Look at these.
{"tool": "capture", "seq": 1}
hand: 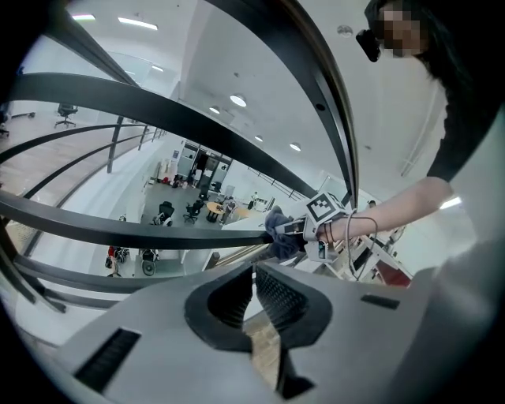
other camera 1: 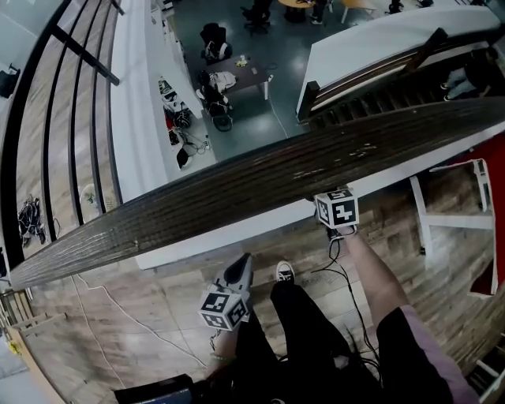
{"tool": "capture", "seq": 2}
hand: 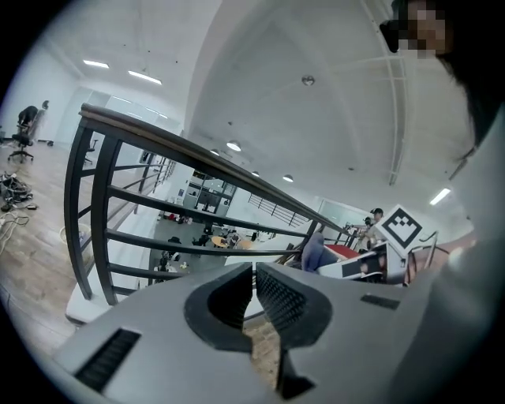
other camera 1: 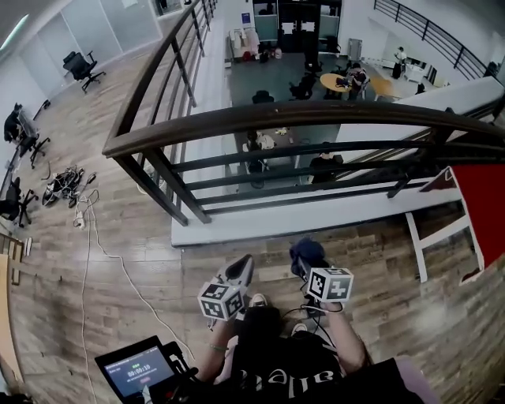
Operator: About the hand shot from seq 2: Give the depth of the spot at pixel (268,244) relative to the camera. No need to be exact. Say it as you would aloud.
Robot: one hundred thirty-four inches
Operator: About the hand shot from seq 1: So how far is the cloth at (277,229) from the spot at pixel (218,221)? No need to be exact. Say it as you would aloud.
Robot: two hundred fifty-nine inches
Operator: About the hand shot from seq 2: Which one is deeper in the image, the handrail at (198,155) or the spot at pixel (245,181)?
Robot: the spot at pixel (245,181)
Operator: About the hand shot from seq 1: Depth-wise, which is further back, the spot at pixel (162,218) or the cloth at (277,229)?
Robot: the spot at pixel (162,218)
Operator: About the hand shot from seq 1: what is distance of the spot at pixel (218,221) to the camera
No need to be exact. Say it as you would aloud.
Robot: two hundred fifty-six inches
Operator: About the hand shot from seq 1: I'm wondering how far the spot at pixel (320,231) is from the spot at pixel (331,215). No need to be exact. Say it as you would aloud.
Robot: two inches
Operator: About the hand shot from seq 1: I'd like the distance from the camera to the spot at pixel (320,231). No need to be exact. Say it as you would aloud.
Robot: eleven inches
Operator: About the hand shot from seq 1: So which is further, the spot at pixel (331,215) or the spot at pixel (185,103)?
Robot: the spot at pixel (185,103)
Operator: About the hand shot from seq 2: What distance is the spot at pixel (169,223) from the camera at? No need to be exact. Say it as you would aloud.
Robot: two hundred seventy-seven inches
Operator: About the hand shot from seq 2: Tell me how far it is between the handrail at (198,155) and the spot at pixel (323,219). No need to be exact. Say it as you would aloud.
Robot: fifty-two inches
